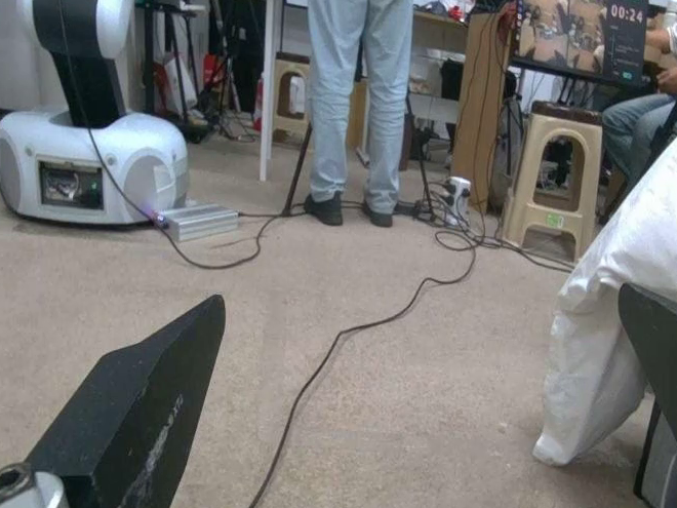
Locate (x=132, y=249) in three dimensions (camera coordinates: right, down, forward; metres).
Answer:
(-0.588, -0.007, 1.489)

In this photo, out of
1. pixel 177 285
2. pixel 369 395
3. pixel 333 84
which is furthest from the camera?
pixel 333 84

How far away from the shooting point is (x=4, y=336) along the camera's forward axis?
3.425 ft

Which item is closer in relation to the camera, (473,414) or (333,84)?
(473,414)

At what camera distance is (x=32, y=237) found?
1.489m

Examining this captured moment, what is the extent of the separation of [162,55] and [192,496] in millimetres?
2744

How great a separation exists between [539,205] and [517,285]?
47.6cm

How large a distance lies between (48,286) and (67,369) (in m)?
0.350

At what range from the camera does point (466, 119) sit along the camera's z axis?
8.416ft

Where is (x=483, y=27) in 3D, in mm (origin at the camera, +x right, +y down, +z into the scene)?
(732, -851, 2484)

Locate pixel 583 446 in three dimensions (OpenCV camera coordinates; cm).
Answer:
(43.3, 25.5, 82.7)

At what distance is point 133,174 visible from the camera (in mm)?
1596

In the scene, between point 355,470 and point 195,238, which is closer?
point 355,470

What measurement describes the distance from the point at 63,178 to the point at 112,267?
13.00 inches

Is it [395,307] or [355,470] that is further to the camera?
[395,307]

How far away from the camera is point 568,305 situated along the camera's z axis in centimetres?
81.3

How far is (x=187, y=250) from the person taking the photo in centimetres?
153.6

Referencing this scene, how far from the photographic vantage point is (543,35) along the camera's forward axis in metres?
1.976

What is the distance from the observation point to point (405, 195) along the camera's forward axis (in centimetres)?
244.8

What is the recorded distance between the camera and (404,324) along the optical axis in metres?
1.284

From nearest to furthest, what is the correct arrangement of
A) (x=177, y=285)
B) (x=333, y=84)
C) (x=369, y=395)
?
(x=369, y=395) → (x=177, y=285) → (x=333, y=84)

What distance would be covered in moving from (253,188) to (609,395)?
66.67 inches

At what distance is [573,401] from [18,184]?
155.4cm
